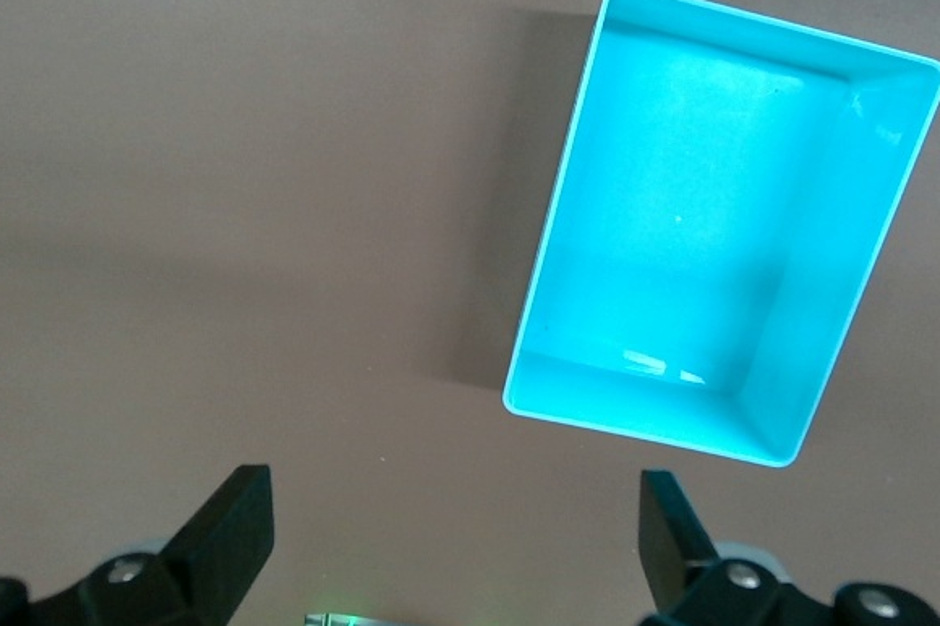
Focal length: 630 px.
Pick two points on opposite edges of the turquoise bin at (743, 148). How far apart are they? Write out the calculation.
Actual size ≈ 32.1 cm
Edges: (671, 443), (778, 20)
Size in pixels = √((778 − 671)² + (443 − 20)²) = 436 px
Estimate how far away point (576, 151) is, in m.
0.537
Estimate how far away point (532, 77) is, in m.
0.523
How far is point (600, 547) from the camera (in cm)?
64.0
